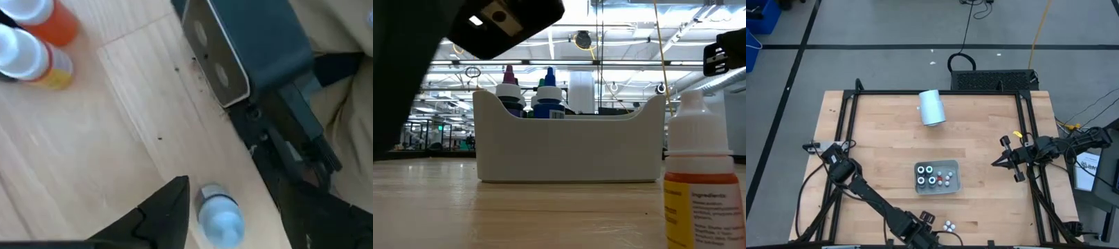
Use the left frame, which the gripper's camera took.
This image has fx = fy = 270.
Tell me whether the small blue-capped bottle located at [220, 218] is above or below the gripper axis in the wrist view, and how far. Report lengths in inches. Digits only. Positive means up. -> -0.1
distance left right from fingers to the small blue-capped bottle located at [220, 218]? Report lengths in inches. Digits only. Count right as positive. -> -0.2
